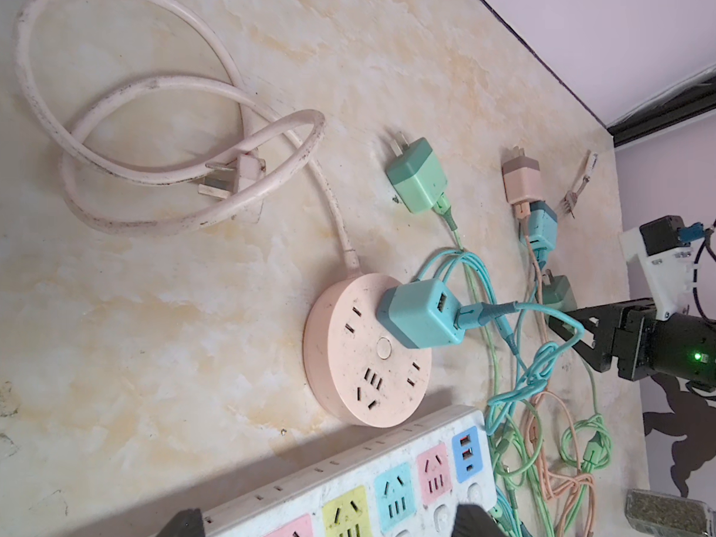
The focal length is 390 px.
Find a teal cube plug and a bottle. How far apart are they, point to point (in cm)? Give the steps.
Teal cube plug: at (415, 173), depth ≈ 32.6 cm
Bottle: at (674, 518), depth ≈ 51.7 cm
Difference in the image plane ≈ 52.8 cm
Depth difference = 51.7 − 32.6 = 19.1 cm
Distance = √(difference in the image plane² + depth difference²) = √(52.8² + 19.1²) = 56.1 cm
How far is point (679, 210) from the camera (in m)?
0.692
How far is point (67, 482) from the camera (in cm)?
18.4
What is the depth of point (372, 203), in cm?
32.9
